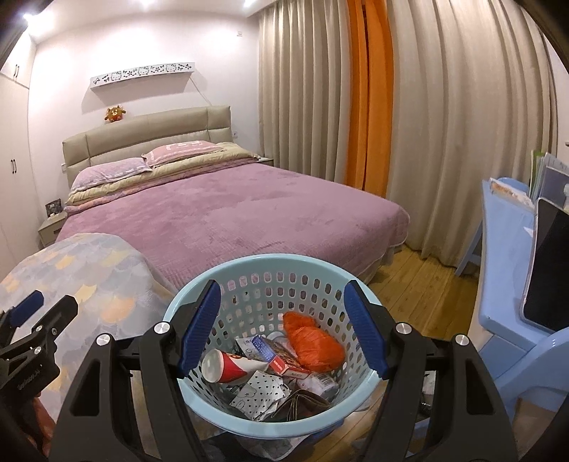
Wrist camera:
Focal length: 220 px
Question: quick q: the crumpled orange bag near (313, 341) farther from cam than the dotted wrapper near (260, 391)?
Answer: Yes.

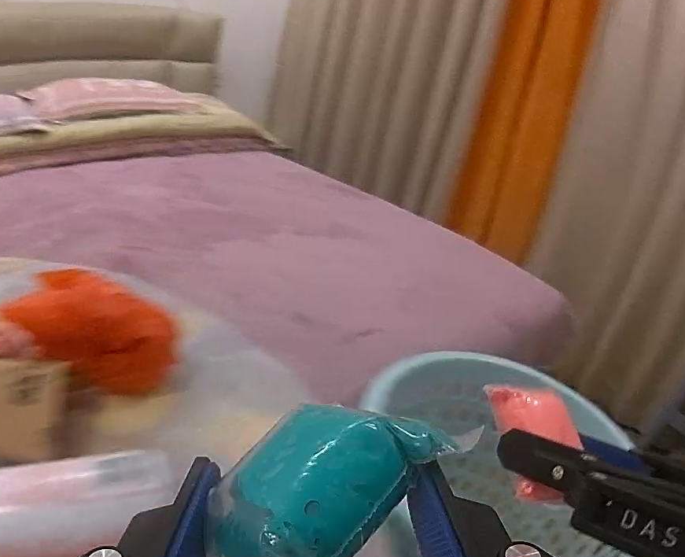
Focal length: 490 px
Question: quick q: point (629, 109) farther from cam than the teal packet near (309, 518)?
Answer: Yes.

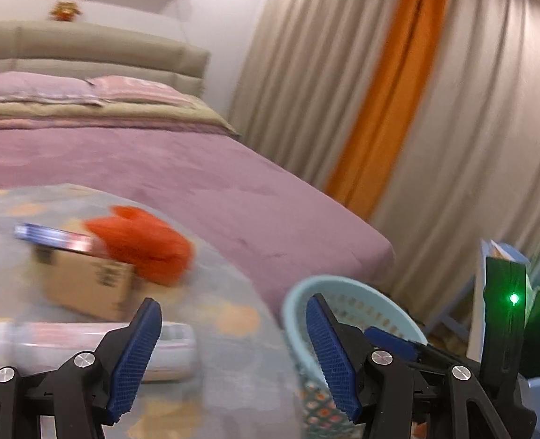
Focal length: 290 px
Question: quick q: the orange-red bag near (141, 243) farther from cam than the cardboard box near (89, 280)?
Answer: Yes.

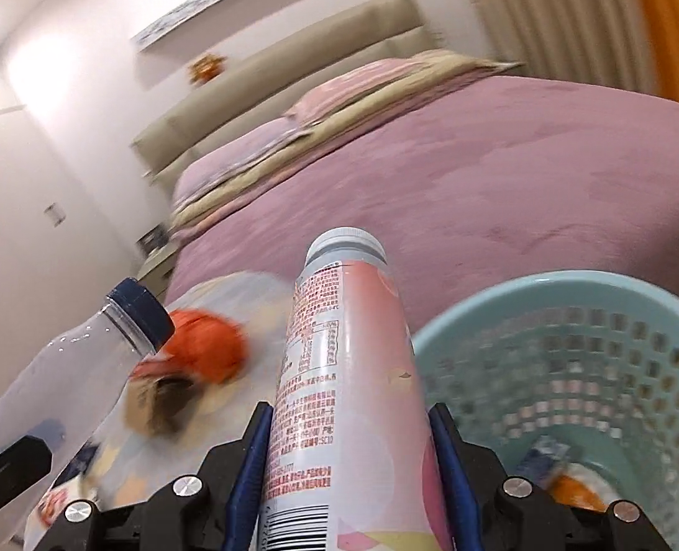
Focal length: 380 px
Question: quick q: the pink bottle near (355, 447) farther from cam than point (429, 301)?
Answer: No.

